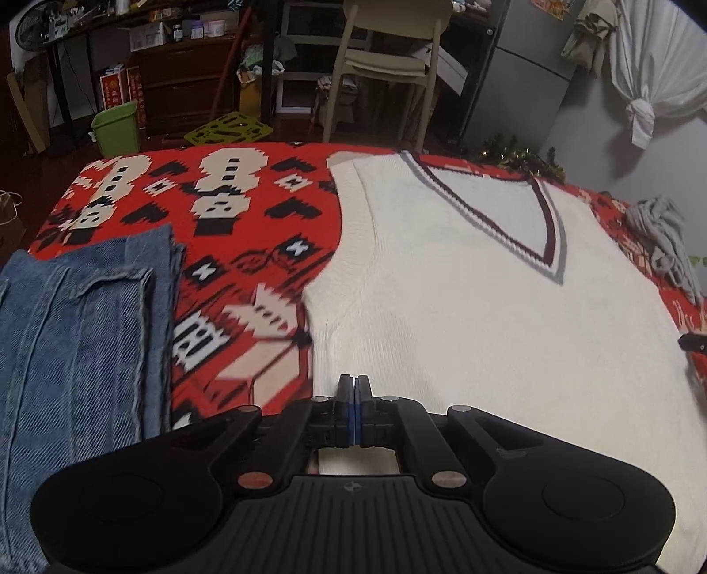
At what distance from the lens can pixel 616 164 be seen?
3.476ft

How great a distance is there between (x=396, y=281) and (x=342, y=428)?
0.13 meters

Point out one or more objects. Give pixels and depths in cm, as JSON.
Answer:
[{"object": "green bin", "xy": [116, 133], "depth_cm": 101.1}, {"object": "desk", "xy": [146, 199], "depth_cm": 24.4}, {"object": "vest", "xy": [486, 331], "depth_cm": 20.4}]

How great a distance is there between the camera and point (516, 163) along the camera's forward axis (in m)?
1.34

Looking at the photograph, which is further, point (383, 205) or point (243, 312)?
point (383, 205)

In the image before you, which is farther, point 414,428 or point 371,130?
point 371,130

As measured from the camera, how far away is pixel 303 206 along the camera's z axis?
26.3 centimetres

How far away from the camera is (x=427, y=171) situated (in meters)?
0.32

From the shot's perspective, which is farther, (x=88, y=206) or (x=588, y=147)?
(x=588, y=147)

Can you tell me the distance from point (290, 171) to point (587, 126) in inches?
67.42

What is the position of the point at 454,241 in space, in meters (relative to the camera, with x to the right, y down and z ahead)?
(0.081, -0.054, 0.253)

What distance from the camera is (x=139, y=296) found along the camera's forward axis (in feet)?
0.48

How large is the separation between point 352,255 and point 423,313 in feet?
0.20

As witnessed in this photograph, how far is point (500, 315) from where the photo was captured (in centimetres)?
21.4

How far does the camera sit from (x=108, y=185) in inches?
9.82

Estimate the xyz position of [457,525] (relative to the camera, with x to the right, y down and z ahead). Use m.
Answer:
(0.018, 0.038, 0.047)

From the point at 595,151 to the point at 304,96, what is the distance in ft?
5.04

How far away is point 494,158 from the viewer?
1.32 metres
